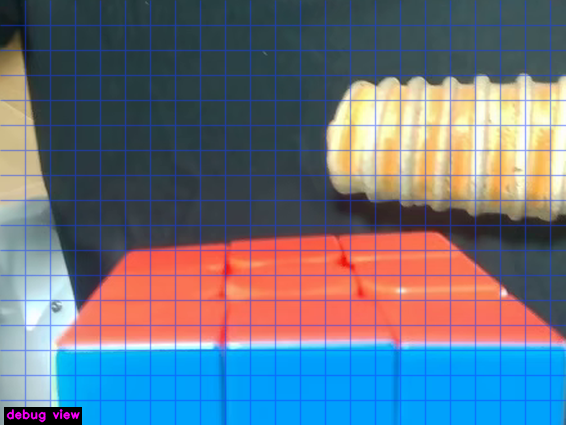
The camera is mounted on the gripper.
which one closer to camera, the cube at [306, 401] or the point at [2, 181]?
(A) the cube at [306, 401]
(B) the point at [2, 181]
A
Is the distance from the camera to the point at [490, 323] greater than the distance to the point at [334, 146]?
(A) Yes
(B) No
B
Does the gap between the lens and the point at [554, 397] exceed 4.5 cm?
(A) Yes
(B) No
A
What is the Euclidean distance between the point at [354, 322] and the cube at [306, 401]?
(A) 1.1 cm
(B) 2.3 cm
A
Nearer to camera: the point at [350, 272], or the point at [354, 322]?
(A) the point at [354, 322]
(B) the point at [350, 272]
A
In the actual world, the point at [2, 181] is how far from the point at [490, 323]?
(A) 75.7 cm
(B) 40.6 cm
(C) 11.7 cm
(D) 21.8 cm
B
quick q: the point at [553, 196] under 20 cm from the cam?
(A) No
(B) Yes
A
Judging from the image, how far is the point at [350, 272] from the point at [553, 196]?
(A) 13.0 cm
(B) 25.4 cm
B
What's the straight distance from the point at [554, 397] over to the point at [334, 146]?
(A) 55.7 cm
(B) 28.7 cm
B
